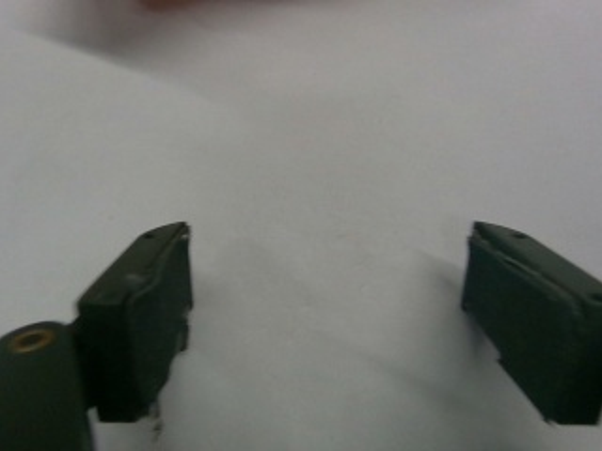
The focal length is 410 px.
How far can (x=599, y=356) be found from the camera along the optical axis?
0.065 metres

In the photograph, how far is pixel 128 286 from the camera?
0.066 meters

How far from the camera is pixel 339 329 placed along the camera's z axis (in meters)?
0.106

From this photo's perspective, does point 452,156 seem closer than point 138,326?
No

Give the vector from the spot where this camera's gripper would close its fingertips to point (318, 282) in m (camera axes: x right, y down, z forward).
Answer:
(-0.002, 0.009, 0.000)

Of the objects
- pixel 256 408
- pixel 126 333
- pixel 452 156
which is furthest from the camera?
pixel 452 156

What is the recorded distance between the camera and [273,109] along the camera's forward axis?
0.461ft

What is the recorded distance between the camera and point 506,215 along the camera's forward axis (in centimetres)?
12.4

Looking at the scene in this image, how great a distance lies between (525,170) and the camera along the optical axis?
0.132m

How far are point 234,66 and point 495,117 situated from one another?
0.095 meters

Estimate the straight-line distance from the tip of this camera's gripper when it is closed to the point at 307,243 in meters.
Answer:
0.007

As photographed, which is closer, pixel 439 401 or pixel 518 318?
pixel 518 318

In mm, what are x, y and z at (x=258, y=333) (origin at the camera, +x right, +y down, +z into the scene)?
(-11, 28, 105)

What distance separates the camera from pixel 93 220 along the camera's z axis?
0.390 ft

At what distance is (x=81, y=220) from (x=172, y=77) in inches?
2.43

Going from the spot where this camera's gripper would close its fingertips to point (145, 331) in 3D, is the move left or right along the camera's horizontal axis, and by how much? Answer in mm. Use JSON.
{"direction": "left", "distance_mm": 32}

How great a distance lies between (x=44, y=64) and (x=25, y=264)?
0.081 m

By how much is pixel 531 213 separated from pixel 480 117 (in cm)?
3.9

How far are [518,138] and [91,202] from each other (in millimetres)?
139

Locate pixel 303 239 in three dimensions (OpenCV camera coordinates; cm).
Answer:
(0.1, 0.4, 11.8)

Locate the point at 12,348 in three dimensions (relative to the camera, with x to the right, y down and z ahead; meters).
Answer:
(-0.043, 0.018, 0.060)

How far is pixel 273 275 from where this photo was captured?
0.113 meters

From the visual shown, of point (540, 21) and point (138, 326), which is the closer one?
point (138, 326)

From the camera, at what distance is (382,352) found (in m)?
0.104

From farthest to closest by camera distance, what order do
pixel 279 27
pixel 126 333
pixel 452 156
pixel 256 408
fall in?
1. pixel 279 27
2. pixel 452 156
3. pixel 256 408
4. pixel 126 333

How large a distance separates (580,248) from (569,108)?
0.056 metres

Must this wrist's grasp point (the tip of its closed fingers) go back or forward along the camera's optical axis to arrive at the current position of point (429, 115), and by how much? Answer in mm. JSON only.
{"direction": "forward", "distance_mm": 29}
